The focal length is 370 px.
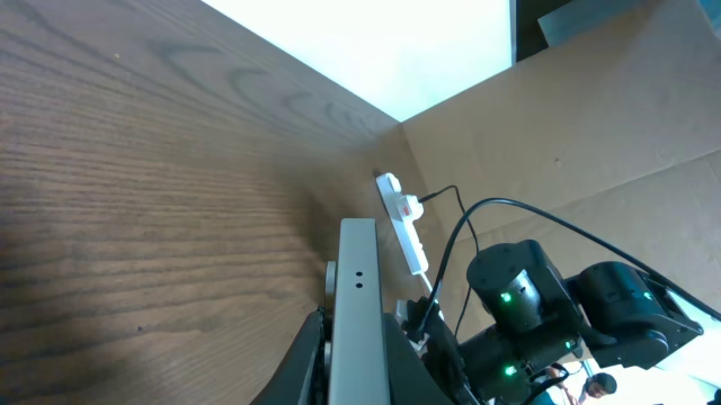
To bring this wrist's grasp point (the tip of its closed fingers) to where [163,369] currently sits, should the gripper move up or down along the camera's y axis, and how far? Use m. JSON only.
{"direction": "down", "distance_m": 0.071}

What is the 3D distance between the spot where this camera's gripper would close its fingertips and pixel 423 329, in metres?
0.27

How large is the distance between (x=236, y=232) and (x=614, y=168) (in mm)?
980

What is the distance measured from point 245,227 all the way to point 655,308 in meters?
0.35

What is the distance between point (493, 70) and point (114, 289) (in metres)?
1.04

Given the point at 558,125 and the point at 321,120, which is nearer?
the point at 321,120

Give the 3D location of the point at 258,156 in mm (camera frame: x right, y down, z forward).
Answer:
(-117, -51, 407)

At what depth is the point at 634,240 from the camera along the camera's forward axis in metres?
0.92

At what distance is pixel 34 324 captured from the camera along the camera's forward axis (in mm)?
181

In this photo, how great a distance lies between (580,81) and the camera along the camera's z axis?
38.10 inches

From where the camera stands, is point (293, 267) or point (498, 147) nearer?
point (293, 267)

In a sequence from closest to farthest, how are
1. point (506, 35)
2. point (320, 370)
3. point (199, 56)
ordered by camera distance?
point (320, 370)
point (199, 56)
point (506, 35)

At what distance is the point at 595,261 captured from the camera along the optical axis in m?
0.95

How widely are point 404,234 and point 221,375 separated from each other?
1.600 ft

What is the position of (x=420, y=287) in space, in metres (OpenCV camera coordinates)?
(0.114, 0.168, 0.726)

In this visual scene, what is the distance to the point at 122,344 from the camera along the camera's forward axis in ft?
0.70

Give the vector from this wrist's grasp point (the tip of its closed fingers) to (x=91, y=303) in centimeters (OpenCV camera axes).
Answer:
(-15.4, 2.4, 11.1)

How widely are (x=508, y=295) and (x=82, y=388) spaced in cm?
28.9

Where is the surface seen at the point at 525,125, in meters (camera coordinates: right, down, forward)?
(0.454, -0.217, 1.021)

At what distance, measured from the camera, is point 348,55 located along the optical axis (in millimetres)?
668

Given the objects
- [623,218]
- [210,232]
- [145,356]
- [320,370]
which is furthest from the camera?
[623,218]

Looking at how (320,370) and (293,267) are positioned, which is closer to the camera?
(320,370)

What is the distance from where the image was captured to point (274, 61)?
0.53 m

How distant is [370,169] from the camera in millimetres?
734

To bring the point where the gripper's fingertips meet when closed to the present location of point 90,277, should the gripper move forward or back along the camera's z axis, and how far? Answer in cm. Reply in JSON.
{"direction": "forward", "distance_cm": 11.6}

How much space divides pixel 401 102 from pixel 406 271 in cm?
51.8

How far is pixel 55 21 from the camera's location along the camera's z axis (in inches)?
9.95
